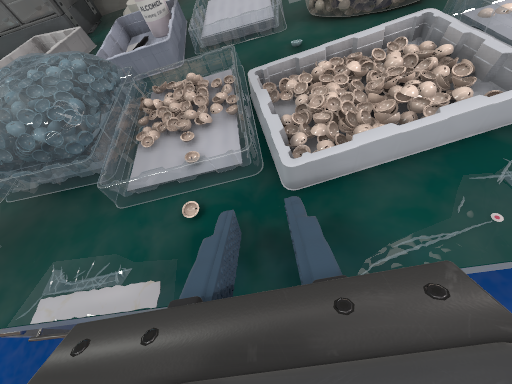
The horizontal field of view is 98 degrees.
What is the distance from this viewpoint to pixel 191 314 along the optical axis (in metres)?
0.062

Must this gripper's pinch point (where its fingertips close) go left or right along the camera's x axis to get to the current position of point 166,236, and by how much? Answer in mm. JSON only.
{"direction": "left", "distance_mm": 82}

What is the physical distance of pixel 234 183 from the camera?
0.688 ft

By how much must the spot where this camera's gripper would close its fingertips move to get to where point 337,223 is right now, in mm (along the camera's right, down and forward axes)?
(57, 7, 16)

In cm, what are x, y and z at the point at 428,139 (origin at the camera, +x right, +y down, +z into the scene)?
(13.6, -4.1, 17.6)

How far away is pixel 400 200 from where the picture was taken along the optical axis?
167 mm

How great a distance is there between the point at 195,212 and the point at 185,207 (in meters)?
0.010

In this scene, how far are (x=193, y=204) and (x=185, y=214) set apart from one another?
1.2 cm

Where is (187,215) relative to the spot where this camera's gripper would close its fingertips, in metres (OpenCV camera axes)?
(-0.065, 0.004, 0.046)

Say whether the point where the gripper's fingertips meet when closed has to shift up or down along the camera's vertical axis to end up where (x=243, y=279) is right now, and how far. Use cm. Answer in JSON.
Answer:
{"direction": "down", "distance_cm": 4.6}

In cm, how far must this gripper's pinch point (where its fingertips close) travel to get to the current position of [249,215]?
3.7

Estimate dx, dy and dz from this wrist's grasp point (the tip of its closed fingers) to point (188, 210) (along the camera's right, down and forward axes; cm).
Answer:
(-6.5, 0.0, 5.1)

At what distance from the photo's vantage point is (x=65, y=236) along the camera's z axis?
0.220 meters

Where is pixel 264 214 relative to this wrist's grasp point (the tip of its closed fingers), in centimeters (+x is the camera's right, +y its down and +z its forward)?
(0.3, 0.2, 3.3)

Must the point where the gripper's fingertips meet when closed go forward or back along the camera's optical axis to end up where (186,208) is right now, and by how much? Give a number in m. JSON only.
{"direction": "forward", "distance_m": 0.050}

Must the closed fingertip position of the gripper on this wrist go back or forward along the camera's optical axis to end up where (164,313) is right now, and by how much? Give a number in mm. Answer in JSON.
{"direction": "back", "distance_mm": 87}

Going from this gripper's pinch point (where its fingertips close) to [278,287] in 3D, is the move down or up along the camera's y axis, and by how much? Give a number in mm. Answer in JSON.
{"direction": "down", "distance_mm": 49}

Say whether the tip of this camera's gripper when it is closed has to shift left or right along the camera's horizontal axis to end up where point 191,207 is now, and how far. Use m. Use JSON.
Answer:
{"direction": "left", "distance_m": 0.063}

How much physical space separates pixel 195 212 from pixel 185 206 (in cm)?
1.1

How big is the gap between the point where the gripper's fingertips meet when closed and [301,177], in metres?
0.052
